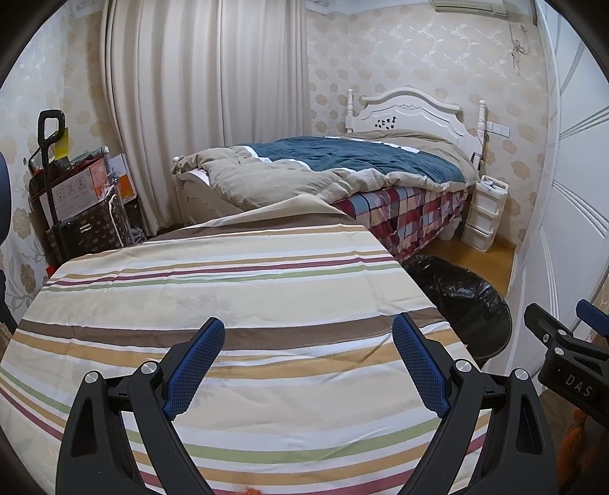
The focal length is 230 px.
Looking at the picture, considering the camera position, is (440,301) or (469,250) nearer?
(440,301)

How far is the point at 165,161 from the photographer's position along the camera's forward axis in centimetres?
154.3

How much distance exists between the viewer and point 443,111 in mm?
1543

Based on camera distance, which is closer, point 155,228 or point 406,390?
point 406,390

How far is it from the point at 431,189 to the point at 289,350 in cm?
97.2

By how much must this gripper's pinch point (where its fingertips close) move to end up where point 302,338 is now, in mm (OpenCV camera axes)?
(-4, 53, 109)

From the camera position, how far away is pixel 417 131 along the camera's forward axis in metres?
1.702

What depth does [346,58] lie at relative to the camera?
1.988m

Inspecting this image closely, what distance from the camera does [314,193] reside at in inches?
22.13

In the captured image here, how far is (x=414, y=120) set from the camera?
5.913 feet

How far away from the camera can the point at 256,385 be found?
190 millimetres

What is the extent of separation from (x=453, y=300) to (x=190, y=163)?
1344 mm

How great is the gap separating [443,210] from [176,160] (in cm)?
182.6

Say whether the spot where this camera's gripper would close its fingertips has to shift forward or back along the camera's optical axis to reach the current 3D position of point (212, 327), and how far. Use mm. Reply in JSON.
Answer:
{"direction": "back", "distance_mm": 33}

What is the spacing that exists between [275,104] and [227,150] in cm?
131.8

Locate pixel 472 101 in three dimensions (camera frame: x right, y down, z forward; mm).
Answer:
(1454, -1350, 1303)

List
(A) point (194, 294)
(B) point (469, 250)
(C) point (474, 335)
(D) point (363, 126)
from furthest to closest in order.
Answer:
(D) point (363, 126)
(B) point (469, 250)
(C) point (474, 335)
(A) point (194, 294)

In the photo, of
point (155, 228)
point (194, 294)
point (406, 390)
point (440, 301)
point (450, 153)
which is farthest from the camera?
point (155, 228)

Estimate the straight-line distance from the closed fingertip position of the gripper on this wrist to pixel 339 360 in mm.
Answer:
113

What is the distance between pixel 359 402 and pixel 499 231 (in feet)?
7.377

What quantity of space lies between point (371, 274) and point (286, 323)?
14.6 cm

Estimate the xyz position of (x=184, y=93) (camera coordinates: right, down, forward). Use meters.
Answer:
(-0.991, -1.336, 1.376)

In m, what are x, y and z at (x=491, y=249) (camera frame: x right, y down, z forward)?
(1.592, -0.059, 1.540)

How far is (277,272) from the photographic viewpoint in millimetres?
339

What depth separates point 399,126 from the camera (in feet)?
6.439

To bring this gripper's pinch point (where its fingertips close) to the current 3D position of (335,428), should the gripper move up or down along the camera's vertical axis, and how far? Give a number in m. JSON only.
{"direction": "down", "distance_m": 0.108}

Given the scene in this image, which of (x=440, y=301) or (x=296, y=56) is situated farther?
(x=296, y=56)
